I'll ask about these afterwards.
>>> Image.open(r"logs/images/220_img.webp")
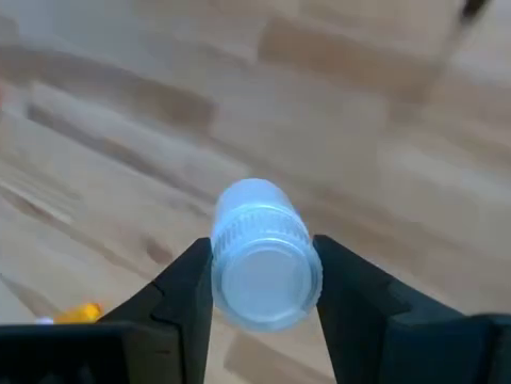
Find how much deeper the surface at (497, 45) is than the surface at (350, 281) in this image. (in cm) 17.0
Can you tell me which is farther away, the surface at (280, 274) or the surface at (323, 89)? surface at (323, 89)
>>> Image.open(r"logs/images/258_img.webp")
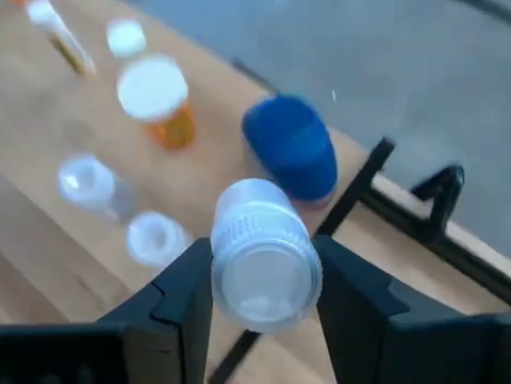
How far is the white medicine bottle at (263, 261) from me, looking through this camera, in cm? 9.2
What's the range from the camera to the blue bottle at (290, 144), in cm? 18.4
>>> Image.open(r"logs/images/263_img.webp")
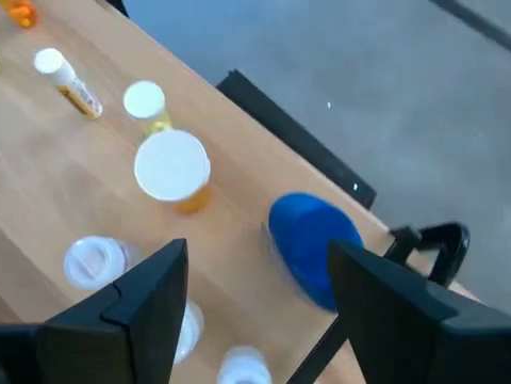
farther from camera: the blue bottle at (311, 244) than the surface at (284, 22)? no
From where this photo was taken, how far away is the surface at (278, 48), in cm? 144.4
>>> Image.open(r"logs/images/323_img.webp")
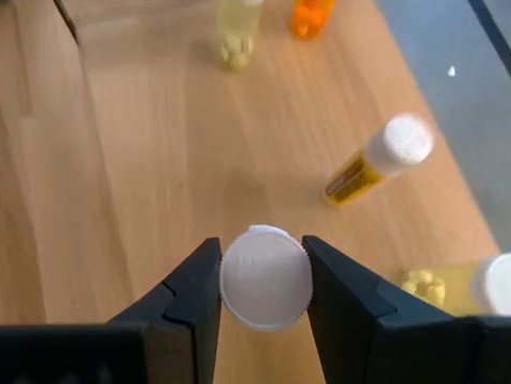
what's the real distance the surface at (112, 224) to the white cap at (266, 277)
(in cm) 25.9
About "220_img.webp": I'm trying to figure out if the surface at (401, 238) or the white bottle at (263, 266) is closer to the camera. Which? white bottle at (263, 266)
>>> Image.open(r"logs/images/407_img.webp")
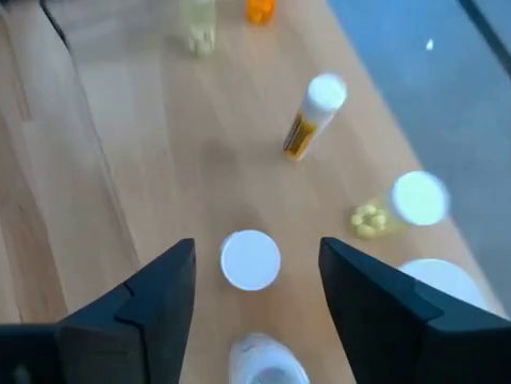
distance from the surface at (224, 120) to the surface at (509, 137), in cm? 161.6
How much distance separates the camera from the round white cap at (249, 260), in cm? 15.1
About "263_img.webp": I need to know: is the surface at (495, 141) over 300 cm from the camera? no
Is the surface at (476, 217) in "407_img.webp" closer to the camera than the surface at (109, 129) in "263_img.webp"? no
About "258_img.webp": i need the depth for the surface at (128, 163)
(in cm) 27.9
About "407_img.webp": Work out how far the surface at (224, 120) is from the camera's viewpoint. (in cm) 23.3
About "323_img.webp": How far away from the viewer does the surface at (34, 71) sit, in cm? 34.5
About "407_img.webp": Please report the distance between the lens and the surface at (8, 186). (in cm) 34.5
